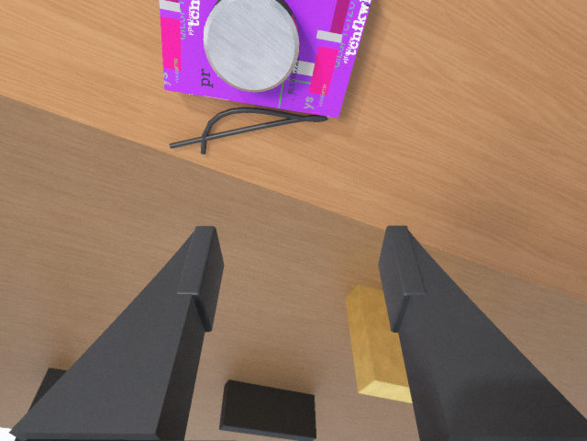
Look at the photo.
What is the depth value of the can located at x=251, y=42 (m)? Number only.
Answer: 0.326
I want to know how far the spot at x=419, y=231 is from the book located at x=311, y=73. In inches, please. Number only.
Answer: 12.4
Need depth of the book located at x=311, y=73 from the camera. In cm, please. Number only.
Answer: 38.0
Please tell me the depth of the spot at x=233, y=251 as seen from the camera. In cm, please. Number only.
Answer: 184.1
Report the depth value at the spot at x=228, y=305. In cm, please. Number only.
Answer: 216.3
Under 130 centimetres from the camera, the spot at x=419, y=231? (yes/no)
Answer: Yes.
